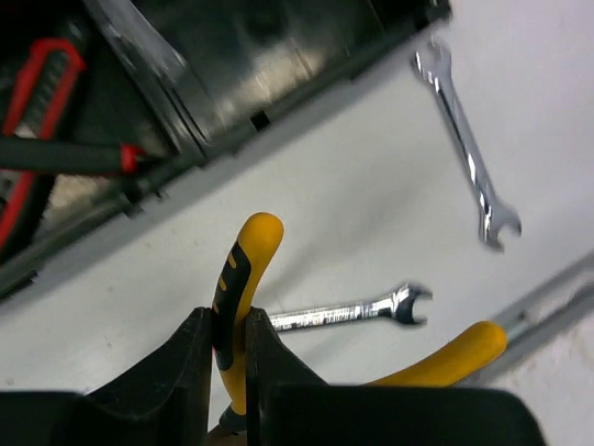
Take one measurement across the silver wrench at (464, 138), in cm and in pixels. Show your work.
Actual span ≈ 14.1 cm
Opposite edges: (428, 44), (500, 229)
Span in the image = √((500 − 428)² + (229 − 44)²) = 199 px
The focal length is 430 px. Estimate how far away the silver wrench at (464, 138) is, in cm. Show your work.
Depth = focal length × actual span / span in the image = 430 × 14.1 / 199 = 30.5 cm
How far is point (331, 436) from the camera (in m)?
0.03
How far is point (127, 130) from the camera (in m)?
0.26
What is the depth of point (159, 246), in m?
0.28
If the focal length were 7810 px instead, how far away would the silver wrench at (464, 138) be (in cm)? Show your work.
Depth = focal length × actual span / span in the image = 7810 × 14.1 / 199 = 553.4 cm
